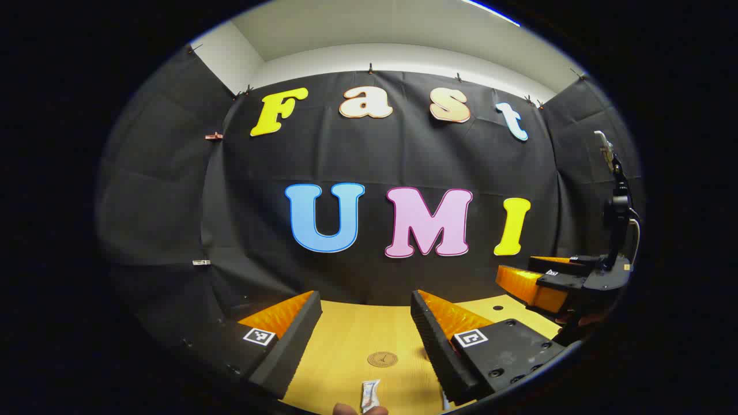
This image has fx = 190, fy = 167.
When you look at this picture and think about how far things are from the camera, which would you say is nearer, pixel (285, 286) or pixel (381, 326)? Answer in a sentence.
Of pixel (285, 286) and pixel (381, 326), nearest the camera position is pixel (381, 326).
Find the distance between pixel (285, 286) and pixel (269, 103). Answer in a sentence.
A straight line from pixel (285, 286) to pixel (269, 103) would be 1.06 m long.
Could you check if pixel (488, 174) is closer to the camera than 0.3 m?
No
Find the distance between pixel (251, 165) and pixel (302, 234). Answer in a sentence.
The segment joining pixel (251, 165) and pixel (302, 234) has a length of 0.45 m.
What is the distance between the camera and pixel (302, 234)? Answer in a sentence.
The range from the camera to pixel (302, 234) is 0.71 m.
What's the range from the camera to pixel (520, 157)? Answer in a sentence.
Along the camera's viewing axis, pixel (520, 157) is 0.62 m out.
